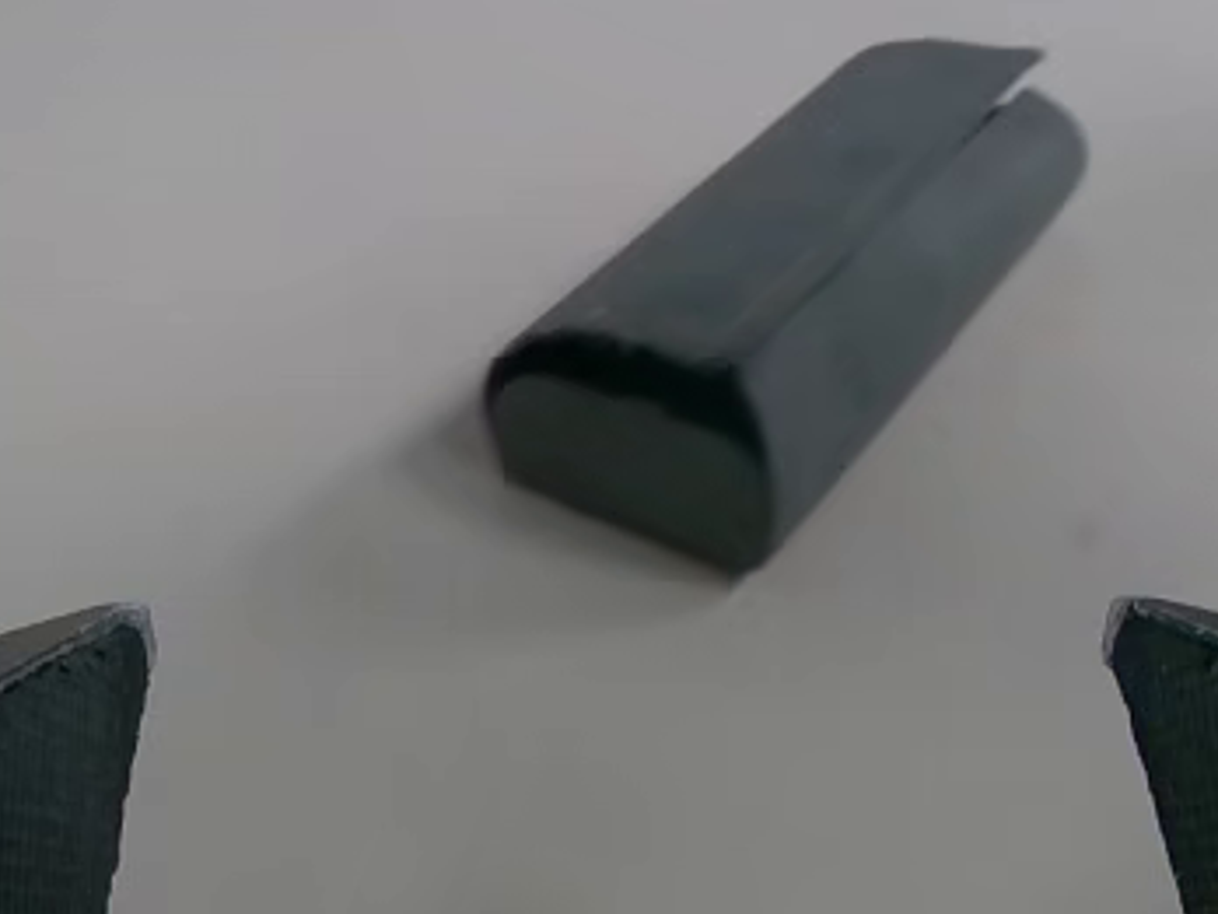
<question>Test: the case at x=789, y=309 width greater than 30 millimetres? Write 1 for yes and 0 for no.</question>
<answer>1</answer>
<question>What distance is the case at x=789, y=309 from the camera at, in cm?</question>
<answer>Its depth is about 23 centimetres.</answer>
